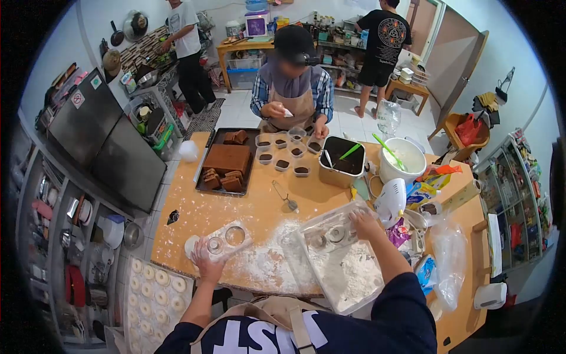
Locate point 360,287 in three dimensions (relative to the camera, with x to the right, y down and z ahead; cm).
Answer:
(26.6, 37.5, 54.2)

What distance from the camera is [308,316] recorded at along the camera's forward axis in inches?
9.70

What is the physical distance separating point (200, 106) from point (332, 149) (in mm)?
1881

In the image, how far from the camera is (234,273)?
59.0 centimetres

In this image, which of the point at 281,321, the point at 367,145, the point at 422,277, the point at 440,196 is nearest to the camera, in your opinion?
the point at 281,321

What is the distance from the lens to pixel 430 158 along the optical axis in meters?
1.715

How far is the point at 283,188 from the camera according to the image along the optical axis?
0.752m

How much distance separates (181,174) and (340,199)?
2.441 feet

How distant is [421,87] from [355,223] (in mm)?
2540

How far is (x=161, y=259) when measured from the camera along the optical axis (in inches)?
23.19

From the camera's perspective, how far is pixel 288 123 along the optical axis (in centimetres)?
100.3

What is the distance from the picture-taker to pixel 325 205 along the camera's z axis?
2.344 feet

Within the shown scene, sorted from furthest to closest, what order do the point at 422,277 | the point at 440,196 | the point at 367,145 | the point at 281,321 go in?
the point at 367,145 > the point at 440,196 > the point at 422,277 > the point at 281,321

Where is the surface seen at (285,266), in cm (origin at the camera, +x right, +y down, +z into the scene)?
(-0.5, 29.5, 60.4)

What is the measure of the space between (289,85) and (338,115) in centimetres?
140.7

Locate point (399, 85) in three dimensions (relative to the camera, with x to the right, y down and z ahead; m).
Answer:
(1.473, -1.285, 1.790)

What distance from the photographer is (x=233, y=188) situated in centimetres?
72.6

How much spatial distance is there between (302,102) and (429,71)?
2.409 m

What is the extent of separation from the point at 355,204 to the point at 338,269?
26.3 cm

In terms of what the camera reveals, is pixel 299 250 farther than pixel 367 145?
No

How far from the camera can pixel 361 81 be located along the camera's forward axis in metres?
1.753
